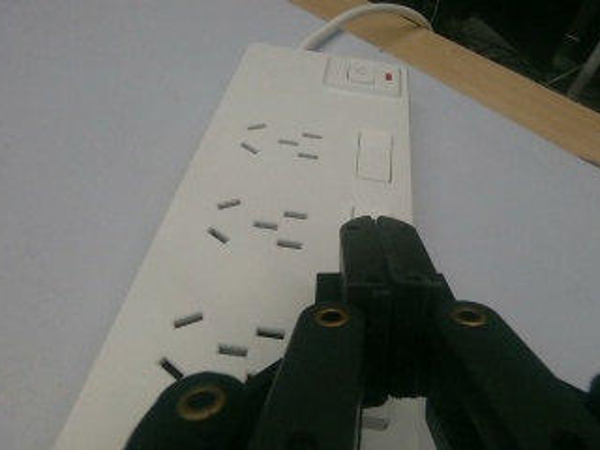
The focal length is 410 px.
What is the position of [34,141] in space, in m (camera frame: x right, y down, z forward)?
(-0.120, -0.038, 0.193)

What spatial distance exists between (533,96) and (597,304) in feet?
0.621

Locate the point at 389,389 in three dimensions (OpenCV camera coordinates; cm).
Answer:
(1.7, 3.2, 7.8)

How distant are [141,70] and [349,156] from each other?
145 millimetres

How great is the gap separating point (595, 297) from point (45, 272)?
20.8cm

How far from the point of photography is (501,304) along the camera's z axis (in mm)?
150

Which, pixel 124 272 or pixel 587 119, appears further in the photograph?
pixel 587 119

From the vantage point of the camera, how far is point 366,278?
77 millimetres

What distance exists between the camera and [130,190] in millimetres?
178

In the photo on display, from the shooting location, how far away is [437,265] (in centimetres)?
16.1

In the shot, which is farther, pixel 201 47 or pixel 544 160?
pixel 201 47

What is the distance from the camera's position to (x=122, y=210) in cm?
17.0

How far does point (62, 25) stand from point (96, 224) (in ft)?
0.564

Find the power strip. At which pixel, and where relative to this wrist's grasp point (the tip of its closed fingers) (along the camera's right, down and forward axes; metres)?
(289, 225), offset (-0.020, -0.006, 0.027)

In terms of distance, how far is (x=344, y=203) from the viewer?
147mm

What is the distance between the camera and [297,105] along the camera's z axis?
0.598ft

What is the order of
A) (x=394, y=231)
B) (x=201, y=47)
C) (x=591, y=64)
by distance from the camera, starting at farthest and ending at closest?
(x=591, y=64), (x=201, y=47), (x=394, y=231)

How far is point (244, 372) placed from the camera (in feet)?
0.351
